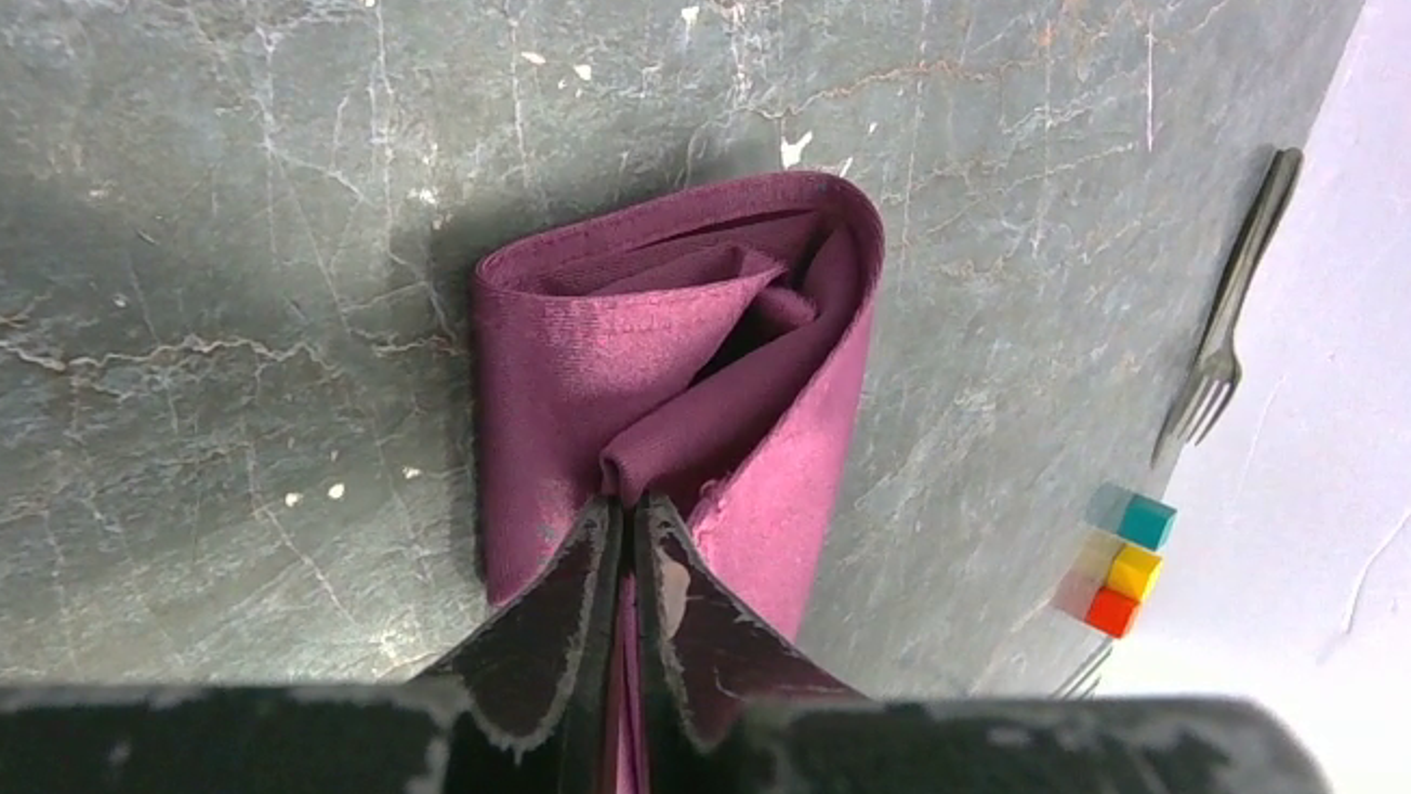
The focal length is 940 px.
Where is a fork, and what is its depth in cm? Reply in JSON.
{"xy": [1212, 381], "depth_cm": 60.9}
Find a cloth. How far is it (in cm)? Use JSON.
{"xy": [671, 316], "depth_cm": 15.1}
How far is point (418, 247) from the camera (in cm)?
14.0
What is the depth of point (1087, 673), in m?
0.730
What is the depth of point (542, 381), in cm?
14.6
